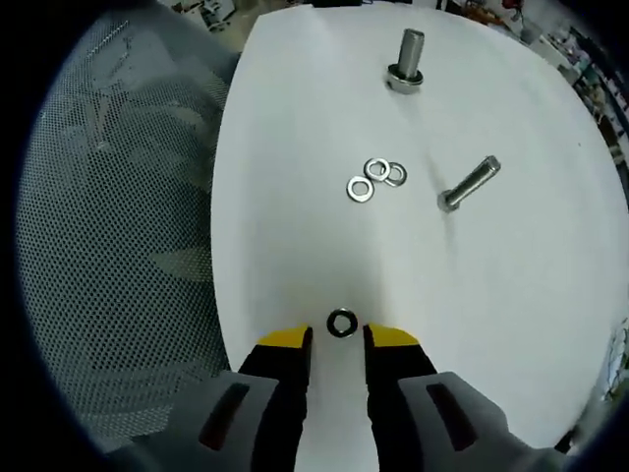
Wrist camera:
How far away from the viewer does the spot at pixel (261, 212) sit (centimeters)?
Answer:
Approximately 14.5 centimeters
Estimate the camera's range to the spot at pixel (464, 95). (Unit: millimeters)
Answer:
Approximately 158 millimeters
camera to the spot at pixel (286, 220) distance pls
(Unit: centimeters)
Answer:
Approximately 14.2 centimeters
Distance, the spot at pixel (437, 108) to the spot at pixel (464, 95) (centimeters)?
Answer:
Approximately 5.9 centimeters
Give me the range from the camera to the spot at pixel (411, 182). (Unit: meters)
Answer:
Approximately 0.141 meters
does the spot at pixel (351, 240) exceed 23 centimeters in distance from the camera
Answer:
No
